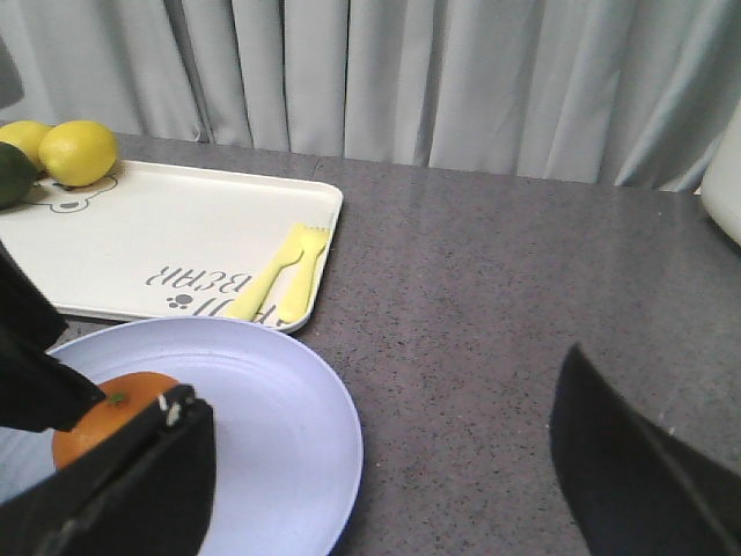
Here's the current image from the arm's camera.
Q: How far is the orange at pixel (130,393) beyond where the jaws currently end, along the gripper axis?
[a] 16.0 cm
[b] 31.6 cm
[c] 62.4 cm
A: a
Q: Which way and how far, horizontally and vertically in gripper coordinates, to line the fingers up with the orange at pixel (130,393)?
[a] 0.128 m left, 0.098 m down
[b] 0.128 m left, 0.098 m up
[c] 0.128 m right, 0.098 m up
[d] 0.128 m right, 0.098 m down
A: a
